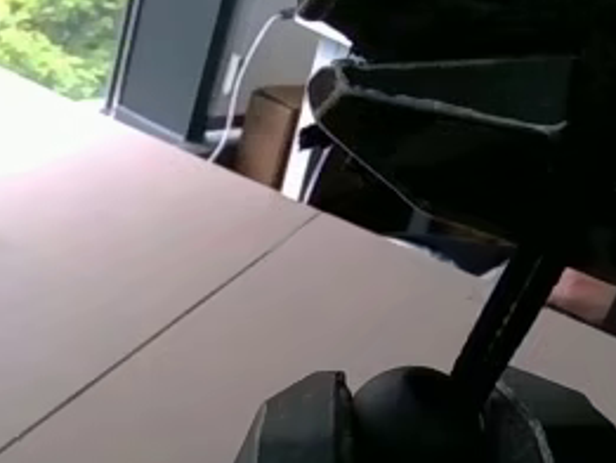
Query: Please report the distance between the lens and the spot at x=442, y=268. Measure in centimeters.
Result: 64.2 centimeters
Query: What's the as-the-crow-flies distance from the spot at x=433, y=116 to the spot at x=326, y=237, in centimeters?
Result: 55.2 centimeters
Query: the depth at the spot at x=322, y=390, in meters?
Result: 0.091 meters
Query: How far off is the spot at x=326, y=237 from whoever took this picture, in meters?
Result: 0.638 meters
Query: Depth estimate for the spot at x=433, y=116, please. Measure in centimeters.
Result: 8.6 centimeters
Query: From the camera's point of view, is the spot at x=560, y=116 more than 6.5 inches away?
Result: no
